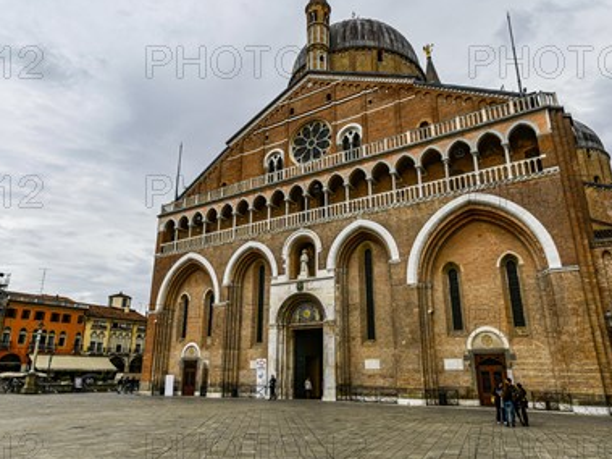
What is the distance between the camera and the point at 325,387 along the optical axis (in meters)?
19.4

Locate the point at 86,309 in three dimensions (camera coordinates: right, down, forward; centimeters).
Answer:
(-2499, 909, 4798)

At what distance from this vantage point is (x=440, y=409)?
14.9m

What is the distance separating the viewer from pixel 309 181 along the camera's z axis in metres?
23.1

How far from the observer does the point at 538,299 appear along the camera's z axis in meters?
16.1

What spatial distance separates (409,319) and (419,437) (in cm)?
911

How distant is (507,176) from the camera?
17143 millimetres

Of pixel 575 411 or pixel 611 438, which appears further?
pixel 575 411

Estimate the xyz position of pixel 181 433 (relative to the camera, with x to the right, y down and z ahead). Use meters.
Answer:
(-2.70, 4.43, 9.12)

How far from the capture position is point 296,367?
2155cm

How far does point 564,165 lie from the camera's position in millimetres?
16188

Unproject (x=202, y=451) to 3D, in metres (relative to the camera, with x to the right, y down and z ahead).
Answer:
(-1.74, 3.73, 7.06)

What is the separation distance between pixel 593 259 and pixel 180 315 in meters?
22.3

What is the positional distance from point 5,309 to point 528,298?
46.9m

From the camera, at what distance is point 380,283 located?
1980 centimetres

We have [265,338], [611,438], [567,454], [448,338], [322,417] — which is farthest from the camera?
[265,338]

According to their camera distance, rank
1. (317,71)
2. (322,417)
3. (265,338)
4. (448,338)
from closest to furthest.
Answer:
1. (322,417)
2. (448,338)
3. (265,338)
4. (317,71)

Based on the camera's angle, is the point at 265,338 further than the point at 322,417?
Yes

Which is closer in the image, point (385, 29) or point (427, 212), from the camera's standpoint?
point (427, 212)

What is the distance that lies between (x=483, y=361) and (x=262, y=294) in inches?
470

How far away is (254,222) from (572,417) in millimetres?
17944

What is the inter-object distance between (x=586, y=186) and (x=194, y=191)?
2419 cm

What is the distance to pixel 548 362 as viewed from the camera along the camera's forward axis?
15.3m
